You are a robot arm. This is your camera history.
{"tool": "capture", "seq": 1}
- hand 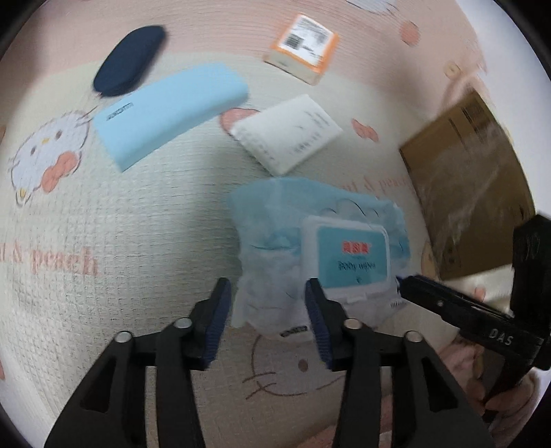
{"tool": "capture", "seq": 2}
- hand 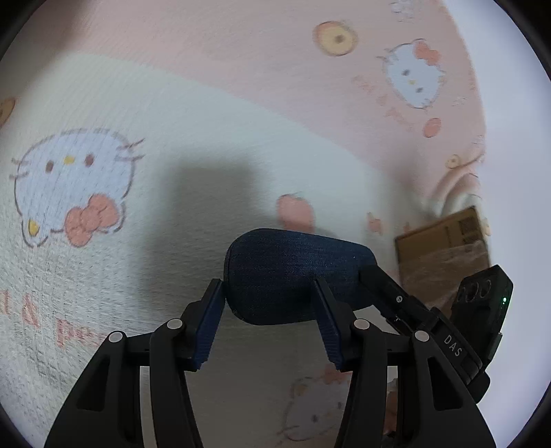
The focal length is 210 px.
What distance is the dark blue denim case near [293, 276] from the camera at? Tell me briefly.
Approximately 5.2 inches.
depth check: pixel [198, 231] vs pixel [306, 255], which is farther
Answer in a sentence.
I'd go with pixel [198, 231].
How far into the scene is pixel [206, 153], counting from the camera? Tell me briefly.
Approximately 7.7 inches.
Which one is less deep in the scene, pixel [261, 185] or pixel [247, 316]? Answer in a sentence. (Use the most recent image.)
Pixel [247, 316] is closer to the camera.
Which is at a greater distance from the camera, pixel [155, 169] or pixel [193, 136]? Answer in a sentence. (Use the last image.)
I'd go with pixel [193, 136].
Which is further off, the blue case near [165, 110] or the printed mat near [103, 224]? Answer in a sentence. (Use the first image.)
The farther one is the blue case.
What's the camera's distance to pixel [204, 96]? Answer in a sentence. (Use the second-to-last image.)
I'd estimate 6.5 inches.
